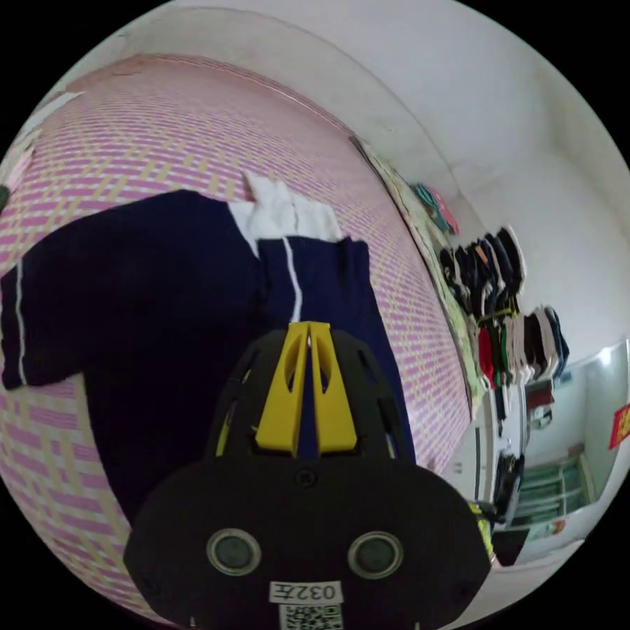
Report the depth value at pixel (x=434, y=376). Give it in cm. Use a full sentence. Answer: Relative to the camera, pixel (x=434, y=376) sits at a depth of 46.8 cm.
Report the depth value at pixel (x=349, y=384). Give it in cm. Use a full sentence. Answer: Relative to the camera, pixel (x=349, y=384) sits at a depth of 8.2 cm.
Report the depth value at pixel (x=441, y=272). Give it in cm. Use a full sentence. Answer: Relative to the camera, pixel (x=441, y=272) sits at a depth of 86.7 cm.
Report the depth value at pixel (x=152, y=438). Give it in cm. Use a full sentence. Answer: Relative to the camera, pixel (x=152, y=438) sits at a depth of 10.8 cm.
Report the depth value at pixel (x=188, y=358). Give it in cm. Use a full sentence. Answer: Relative to the camera, pixel (x=188, y=358) sits at a depth of 15.1 cm.
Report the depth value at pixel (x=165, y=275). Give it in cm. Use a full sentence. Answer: Relative to the camera, pixel (x=165, y=275) sits at a depth of 15.9 cm.
